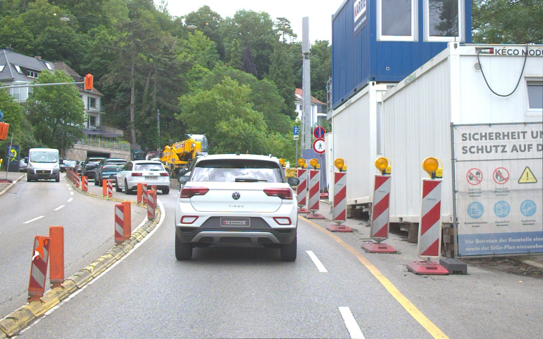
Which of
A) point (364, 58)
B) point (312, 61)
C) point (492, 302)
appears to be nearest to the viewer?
point (492, 302)

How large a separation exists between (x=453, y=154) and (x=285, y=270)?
387cm

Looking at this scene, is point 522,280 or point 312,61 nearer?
point 522,280

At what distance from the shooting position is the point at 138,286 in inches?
448

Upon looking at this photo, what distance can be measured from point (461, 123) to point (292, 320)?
667 cm

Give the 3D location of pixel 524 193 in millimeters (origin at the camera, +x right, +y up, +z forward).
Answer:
(3414, -362, 12983)

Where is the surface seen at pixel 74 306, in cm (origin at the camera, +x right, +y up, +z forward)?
(-198, -142, 983)

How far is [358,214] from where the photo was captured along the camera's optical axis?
25201 millimetres

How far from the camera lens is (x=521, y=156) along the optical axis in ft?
49.2

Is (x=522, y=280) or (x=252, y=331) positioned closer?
(x=252, y=331)

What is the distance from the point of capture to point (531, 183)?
13.0m

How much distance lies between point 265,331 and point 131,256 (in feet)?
21.3

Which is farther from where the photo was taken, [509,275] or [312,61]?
[312,61]

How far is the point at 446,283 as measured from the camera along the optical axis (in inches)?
494

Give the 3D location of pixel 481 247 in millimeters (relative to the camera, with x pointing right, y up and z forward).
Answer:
(2844, -1079, 12988)

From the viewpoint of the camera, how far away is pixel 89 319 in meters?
9.12

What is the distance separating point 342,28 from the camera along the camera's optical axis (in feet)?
92.8

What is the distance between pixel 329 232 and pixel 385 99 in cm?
401

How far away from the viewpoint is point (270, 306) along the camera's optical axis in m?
9.98

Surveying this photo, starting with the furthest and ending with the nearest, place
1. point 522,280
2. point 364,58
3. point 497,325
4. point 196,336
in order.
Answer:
point 364,58 > point 522,280 > point 497,325 > point 196,336

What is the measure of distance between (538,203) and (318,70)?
3920 cm

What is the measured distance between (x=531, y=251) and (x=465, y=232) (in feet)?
3.15

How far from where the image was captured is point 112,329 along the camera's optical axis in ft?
28.1
